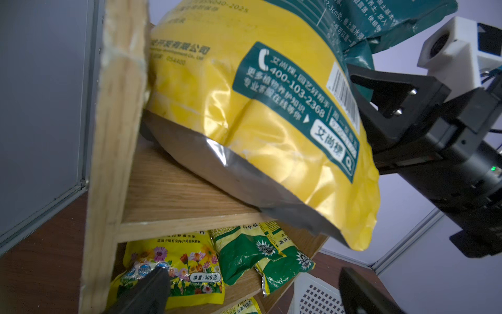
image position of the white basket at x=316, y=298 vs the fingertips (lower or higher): Lower.
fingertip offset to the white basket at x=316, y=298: 14.5cm to the right; 33.1cm down; 15.9cm forward.
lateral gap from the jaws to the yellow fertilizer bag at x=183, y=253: 8.0cm to the left.
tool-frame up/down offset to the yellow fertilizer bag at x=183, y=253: 9.6cm down.
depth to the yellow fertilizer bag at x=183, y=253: 21.1cm.
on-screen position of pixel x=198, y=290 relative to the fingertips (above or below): Below.
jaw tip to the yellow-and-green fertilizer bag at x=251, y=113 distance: 7.4cm.
